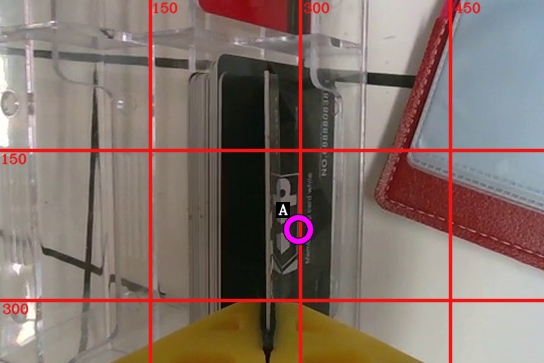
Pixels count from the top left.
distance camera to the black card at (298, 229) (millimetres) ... 129
